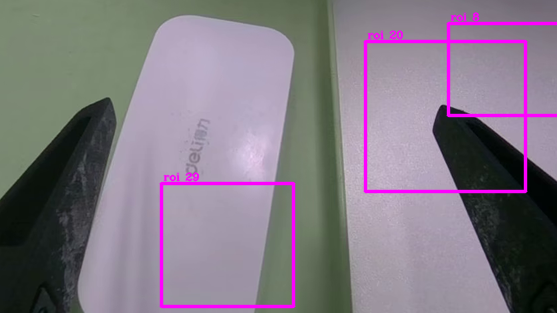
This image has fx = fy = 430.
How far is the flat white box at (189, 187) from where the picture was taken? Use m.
0.150 m

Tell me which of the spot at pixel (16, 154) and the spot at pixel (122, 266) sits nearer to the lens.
The spot at pixel (122, 266)

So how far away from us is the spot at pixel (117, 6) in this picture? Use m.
0.211 m

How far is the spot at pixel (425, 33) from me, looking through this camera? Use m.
0.227 m

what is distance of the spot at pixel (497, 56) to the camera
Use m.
0.226 m

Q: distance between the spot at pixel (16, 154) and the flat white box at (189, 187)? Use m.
0.089 m

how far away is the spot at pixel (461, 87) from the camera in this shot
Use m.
0.217 m

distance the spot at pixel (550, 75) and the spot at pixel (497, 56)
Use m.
0.027 m

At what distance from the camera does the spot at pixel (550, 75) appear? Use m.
0.225 m

